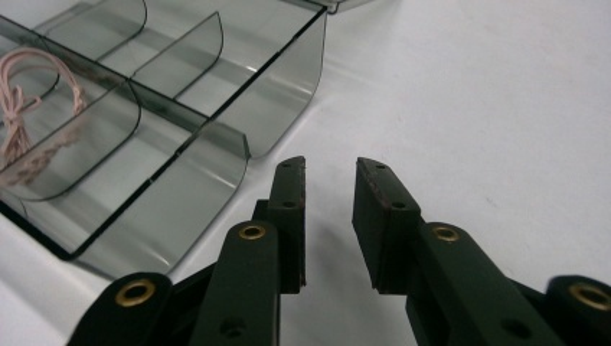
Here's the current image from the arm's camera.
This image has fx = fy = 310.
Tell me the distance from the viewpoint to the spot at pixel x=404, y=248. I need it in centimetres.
7.2 cm
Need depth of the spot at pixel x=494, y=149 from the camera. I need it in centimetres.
14.3 cm
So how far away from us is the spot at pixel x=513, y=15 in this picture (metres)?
0.205 m
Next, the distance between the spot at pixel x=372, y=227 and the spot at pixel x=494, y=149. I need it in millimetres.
98 mm
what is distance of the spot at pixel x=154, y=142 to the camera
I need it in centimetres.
14.3 cm
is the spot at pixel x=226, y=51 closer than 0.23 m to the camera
yes
